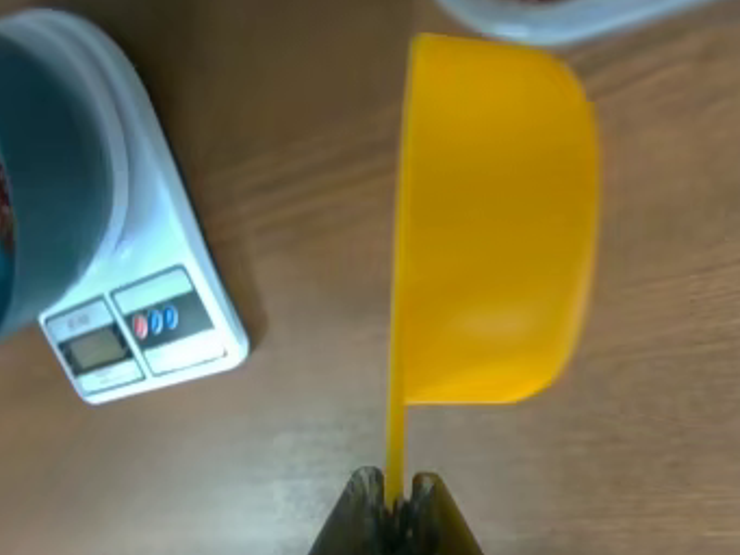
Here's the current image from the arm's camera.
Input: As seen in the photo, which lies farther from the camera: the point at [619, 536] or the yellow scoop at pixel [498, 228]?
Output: point at [619, 536]
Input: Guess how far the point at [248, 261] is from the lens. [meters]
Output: 0.381
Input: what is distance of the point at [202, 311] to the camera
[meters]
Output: 0.381
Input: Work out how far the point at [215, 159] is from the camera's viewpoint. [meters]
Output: 0.375
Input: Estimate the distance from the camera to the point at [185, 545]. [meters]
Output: 0.477
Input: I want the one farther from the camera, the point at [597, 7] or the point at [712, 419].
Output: point at [712, 419]
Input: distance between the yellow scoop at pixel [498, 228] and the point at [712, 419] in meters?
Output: 0.217
